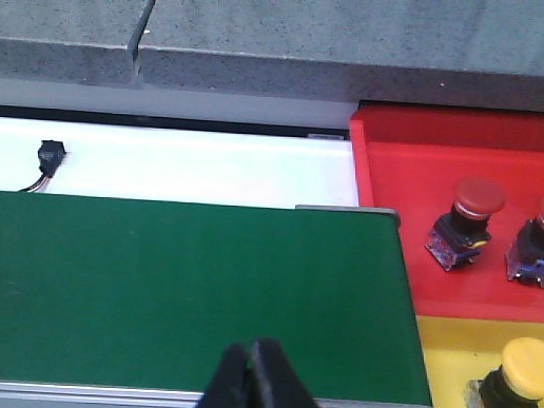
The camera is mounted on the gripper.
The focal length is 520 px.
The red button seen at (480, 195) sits 33 cm from the gripper's fingertips.
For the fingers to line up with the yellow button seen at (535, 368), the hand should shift 16 cm to the right.
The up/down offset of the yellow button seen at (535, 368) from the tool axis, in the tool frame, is 10 cm down.
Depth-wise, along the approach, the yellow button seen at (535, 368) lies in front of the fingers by 16 cm.
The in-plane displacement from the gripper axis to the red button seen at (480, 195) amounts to 17 cm to the right and 4 cm down.
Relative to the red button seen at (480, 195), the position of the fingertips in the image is lower.
